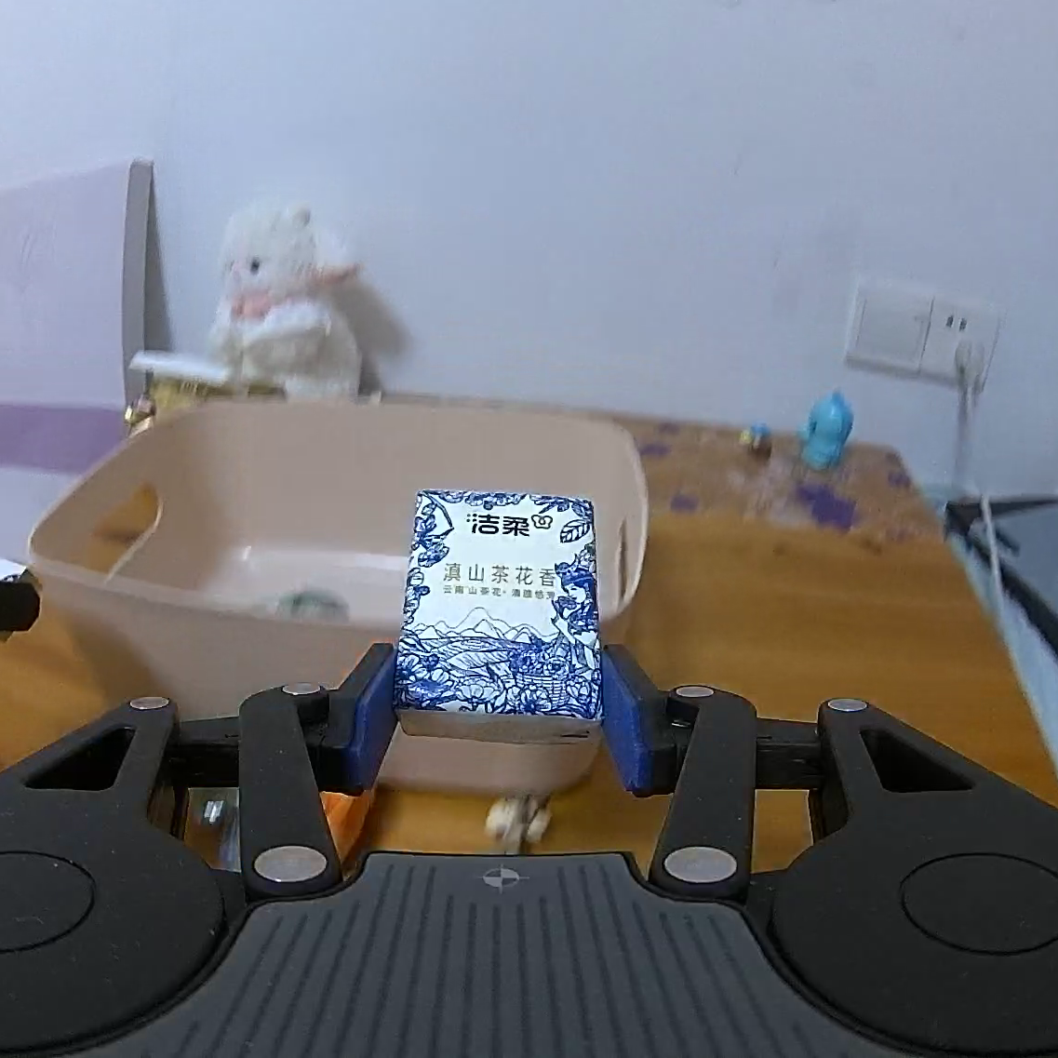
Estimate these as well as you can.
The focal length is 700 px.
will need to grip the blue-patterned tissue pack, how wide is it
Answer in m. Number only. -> 0.039
